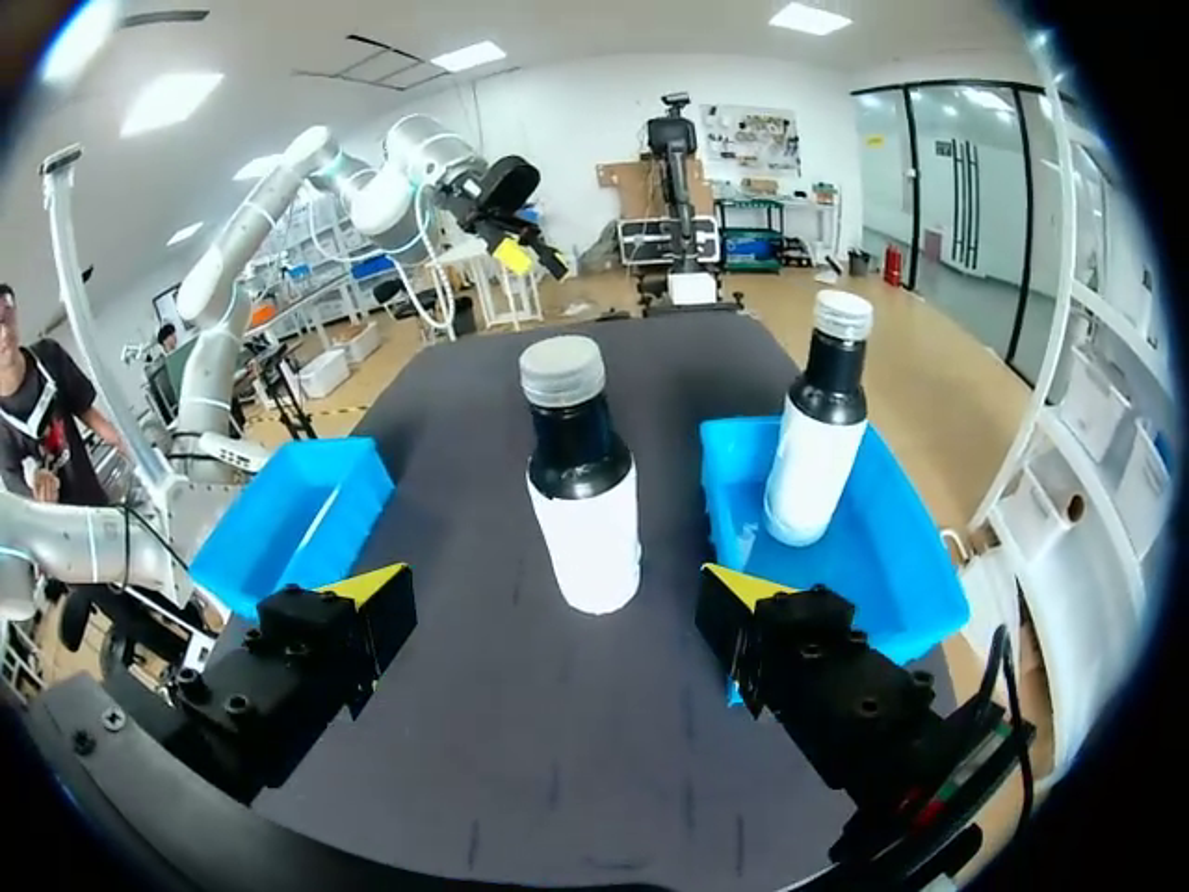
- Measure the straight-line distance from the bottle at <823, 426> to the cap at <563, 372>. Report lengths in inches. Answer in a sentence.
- The straight-line distance between the bottle at <823, 426> and the cap at <563, 372> is 6.9 in.
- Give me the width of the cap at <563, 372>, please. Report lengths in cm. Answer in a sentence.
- The true width of the cap at <563, 372> is 4.0 cm.
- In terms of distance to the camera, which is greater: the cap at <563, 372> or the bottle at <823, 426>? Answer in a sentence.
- Of the two, the cap at <563, 372> and the bottle at <823, 426>, the farther is the bottle.
